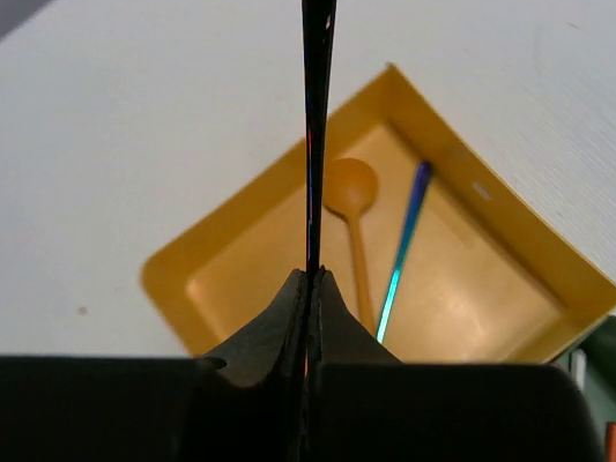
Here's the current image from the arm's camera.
From the camera's point of view, how much farther is point (6,81) than point (594,114)? -> Point (6,81) is more remote from the camera than point (594,114) by 9.2 centimetres.
From the camera, how far is point (525,453)? -> The estimated depth of point (525,453) from the camera is 2.9 centimetres.
Which has the lower depth value, point (584,231) or point (191,146)? -> Comparing point (584,231) with point (191,146), the nearer to the camera is point (584,231).
What's the depth of point (296,266) in this frame? -> The photo places point (296,266) at a depth of 31.1 centimetres.
How much distance separates the camera from point (335,104)? -> The z-distance from the camera to point (335,104) is 33.7 centimetres.
What's the straight distance from point (594,114) over to point (525,453)? -> The actual distance between point (594,114) and point (525,453) is close to 34.4 centimetres.
For the log: distance between point (6,81) and point (296,266)? -> The actual distance between point (6,81) and point (296,266) is close to 30.3 centimetres.
